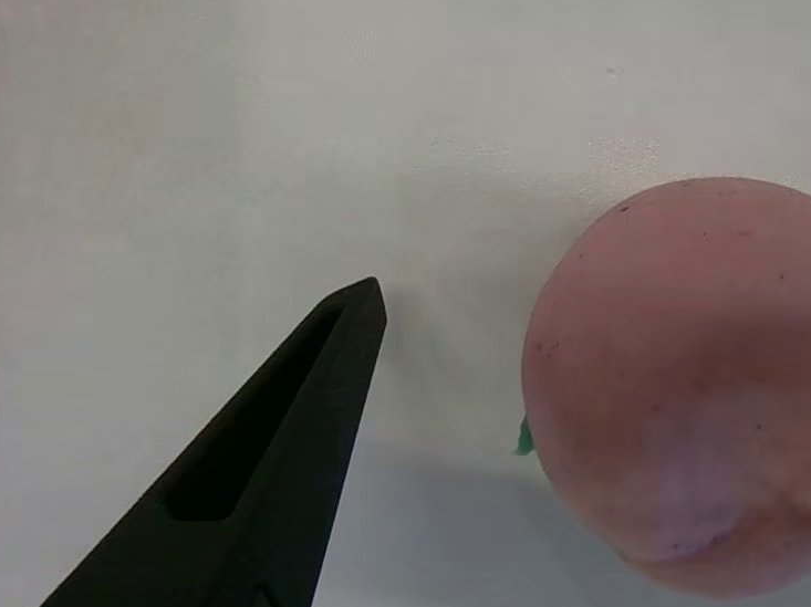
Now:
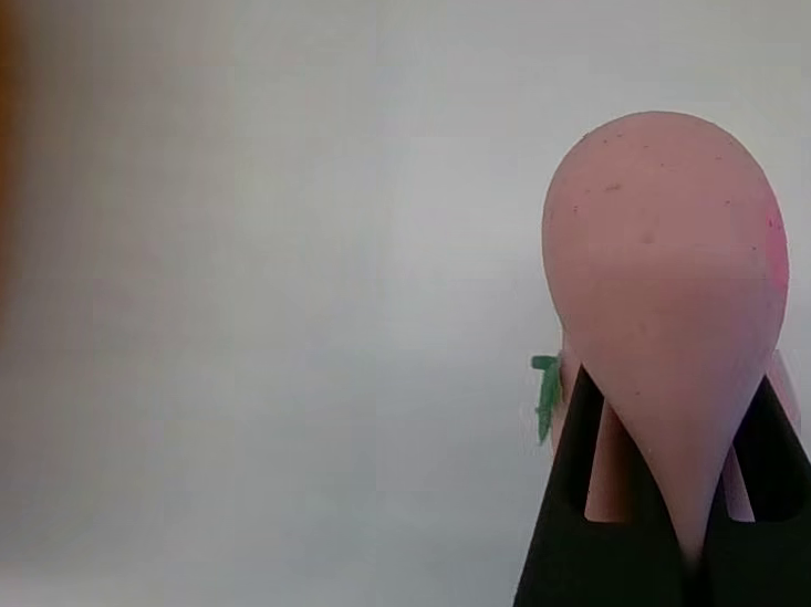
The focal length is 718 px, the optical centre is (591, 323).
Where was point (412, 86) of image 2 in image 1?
out of view
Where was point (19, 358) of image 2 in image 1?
out of view
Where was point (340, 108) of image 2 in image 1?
out of view
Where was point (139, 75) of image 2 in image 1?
out of view
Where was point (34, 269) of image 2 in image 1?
out of view
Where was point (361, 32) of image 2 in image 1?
out of view
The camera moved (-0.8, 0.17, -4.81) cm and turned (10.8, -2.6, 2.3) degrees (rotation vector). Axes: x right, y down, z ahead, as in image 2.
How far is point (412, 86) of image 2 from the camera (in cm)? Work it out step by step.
In image 1: out of view, so can't triangulate
Depth ≈ 24.9 cm
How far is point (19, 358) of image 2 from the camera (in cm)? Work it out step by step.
In image 1: out of view, so can't triangulate
Depth ≈ 24.5 cm
